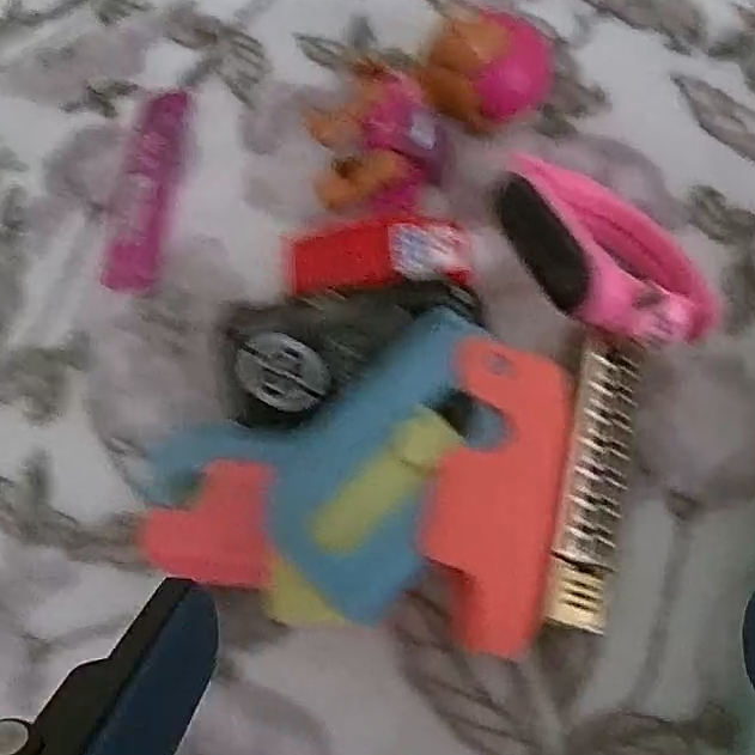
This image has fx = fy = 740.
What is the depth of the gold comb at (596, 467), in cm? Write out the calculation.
Actual size: about 7.2 cm
Endpoints: (576, 628), (612, 344)
Size in the image = sqrt((612 - 576)^2 + (628 - 344)^2) = 286 px
Depth = focal length * actual size / size in the image = 740 * 7.2 / 286 = 18.6 cm
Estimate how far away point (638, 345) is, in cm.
18.7
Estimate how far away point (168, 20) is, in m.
0.25
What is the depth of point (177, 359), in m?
0.21
